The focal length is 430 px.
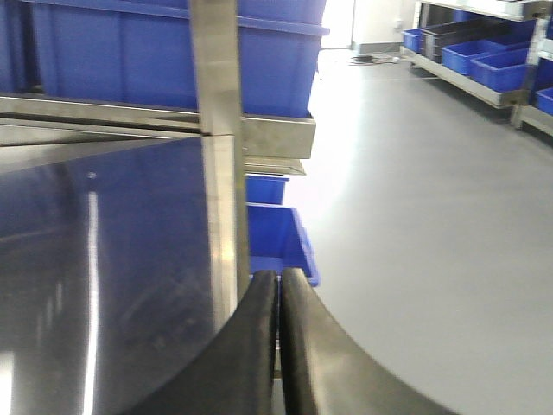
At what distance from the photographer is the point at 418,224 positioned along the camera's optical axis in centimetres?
191.3

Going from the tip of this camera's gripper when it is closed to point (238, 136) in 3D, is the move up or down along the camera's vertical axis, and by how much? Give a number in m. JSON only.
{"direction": "up", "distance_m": 0.121}

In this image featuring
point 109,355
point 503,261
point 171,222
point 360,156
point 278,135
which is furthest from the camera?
point 360,156

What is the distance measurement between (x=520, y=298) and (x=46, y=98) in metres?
1.524

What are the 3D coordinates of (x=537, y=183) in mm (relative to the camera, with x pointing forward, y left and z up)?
(2232, -1343, 51)

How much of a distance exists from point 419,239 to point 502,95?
66.59 inches

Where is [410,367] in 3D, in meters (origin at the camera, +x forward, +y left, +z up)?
(1.230, -0.382, -0.495)

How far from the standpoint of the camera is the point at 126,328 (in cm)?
31.5

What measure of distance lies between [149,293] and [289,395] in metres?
0.287

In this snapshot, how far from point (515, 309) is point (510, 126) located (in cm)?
193.8

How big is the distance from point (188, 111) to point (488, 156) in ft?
7.627

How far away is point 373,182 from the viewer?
2.285 meters

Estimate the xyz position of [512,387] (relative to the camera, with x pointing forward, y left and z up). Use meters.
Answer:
(1.164, -0.636, -0.524)

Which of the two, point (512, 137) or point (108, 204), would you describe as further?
point (512, 137)

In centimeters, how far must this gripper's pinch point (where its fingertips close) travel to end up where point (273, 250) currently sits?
122.4

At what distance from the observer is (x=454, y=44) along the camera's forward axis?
366.2cm

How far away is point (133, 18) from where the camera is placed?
0.672m

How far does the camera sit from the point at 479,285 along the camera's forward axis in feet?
5.051

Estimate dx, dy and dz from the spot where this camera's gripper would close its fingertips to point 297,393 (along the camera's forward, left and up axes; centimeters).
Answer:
(-5.0, -0.3, -0.3)

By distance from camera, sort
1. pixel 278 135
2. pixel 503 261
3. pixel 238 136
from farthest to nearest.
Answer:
pixel 503 261 > pixel 278 135 > pixel 238 136

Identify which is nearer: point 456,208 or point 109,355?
point 109,355

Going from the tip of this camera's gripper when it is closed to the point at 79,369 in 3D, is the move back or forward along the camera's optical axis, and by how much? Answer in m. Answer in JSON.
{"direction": "forward", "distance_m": 0.161}

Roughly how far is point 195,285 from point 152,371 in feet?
0.290

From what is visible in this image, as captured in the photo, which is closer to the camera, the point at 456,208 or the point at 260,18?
the point at 260,18

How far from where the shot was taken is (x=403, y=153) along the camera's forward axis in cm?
263.0

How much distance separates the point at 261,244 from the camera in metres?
1.328

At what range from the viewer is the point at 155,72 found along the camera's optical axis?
71.7 cm
